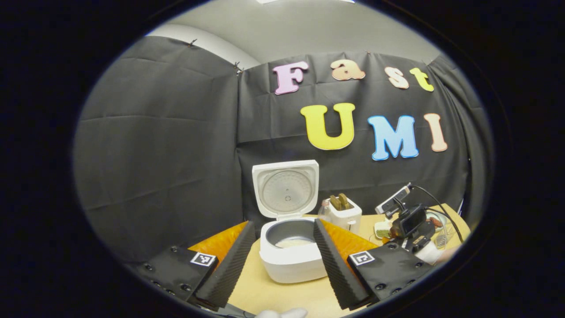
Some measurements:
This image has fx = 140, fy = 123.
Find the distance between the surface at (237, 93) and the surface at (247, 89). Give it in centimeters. Roughly 9.9 cm in a straight line.
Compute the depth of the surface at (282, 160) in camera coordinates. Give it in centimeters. It's roughly 94.7 cm from the lens.
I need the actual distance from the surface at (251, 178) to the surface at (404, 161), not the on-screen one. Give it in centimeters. About 108.3 cm apart.
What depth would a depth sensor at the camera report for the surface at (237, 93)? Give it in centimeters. I'd say 107.6 cm.
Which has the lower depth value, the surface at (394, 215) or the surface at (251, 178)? The surface at (394, 215) is nearer the lens.
